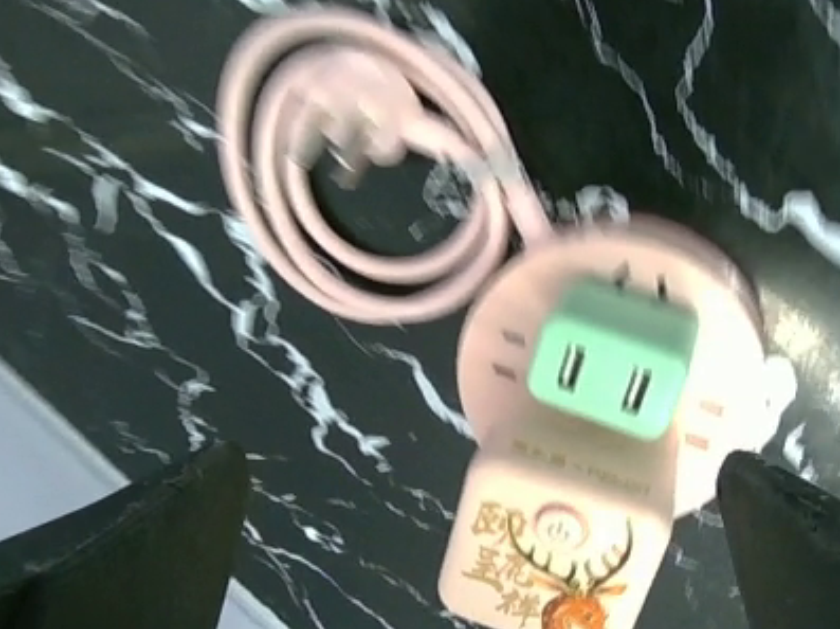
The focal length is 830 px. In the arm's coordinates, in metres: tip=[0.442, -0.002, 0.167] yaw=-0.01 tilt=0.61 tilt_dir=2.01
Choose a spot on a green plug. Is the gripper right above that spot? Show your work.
Green plug: pixel (614, 375)
Spot straight below the gripper: (569, 355)
Offset right in the image ~ 0.012 m
Offset up in the image ~ -0.005 m
Image right, in the arm's axes = (cos(yaw), sin(yaw)) = (cos(-0.01), sin(-0.01)) = (1.000, -0.010)
Image up, in the arm's axes = (-sin(yaw), cos(yaw)) = (0.010, 1.000)
Move = offset right * image right + offset up * image up = 0.012 * (1.000, -0.010) + (-0.005) * (0.010, 1.000) = (0.012, -0.005) m
Goal = tip + move = (0.442, -0.002) + (0.012, -0.005) = (0.454, -0.007) m
Length of the move = sqrt(0.012**2 + (-0.005)**2) = 0.013 m
Lined up (within 0.02 m)? 0.013 < 0.02, so yes
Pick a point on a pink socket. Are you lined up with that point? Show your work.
Pink socket: pixel (544, 560)
Spot straight below the gripper: (569, 355)
Offset right in the image ~ -0.001 m
Offset up in the image ~ -0.056 m
Image right, in the arm's axes = (cos(yaw), sin(yaw)) = (cos(-0.01), sin(-0.01)) = (1.000, -0.010)
Image up, in the arm's axes = (-sin(yaw), cos(yaw)) = (0.010, 1.000)
Move = offset right * image right + offset up * image up = -0.001 * (1.000, -0.010) + (-0.056) * (0.010, 1.000) = (-0.002, -0.056) m
Goal = tip + move = (0.442, -0.002) + (-0.002, -0.056) = (0.440, -0.058) m
Length of the move = sqrt((-0.002)**2 + (-0.056)**2) = 0.056 m
Lined up (within 0.02 m)? 0.056 >= 0.02, so no
